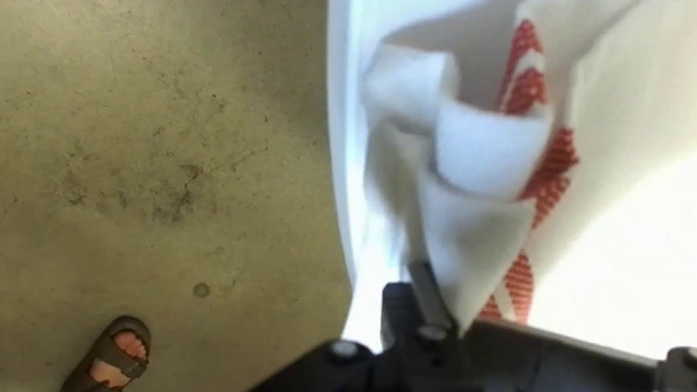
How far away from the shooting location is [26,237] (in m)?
1.070

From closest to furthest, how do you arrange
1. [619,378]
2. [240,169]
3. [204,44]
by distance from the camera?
[619,378] < [204,44] < [240,169]

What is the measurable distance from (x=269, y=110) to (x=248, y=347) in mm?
552

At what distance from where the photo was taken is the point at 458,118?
14.7 centimetres

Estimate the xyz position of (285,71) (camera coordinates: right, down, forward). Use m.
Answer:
(-0.104, -0.202, 1.021)

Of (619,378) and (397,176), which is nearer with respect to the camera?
(619,378)

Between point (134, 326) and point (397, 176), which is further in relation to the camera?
point (134, 326)

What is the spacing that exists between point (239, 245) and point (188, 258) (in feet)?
0.332

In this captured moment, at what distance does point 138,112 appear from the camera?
100.1 centimetres

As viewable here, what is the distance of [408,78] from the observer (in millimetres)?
160

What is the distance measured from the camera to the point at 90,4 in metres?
0.903

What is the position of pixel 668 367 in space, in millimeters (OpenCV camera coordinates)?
(60, 32, 117)

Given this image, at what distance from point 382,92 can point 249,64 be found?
87.1 cm

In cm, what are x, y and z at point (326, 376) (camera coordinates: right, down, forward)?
(-0.4, 3.3, 11.0)

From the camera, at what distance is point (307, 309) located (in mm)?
1295

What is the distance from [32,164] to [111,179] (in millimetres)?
126

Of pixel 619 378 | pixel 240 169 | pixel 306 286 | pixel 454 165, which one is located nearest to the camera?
pixel 619 378

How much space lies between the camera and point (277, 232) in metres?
1.176

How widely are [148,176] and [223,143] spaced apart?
14.5 centimetres

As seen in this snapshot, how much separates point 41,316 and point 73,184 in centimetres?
30.8

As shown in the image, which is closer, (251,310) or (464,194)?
(464,194)

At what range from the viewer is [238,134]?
1058mm

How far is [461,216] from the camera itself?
0.488ft
